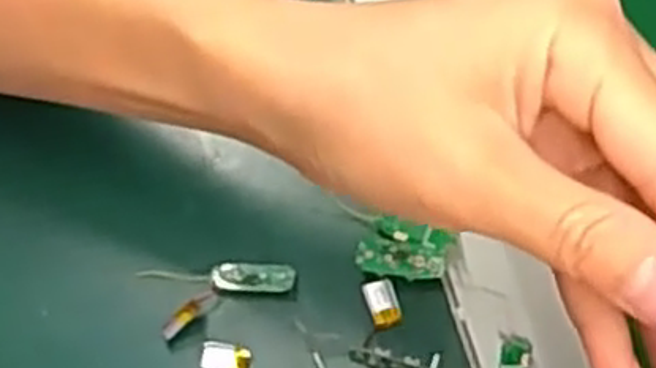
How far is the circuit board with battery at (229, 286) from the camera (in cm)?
36.5
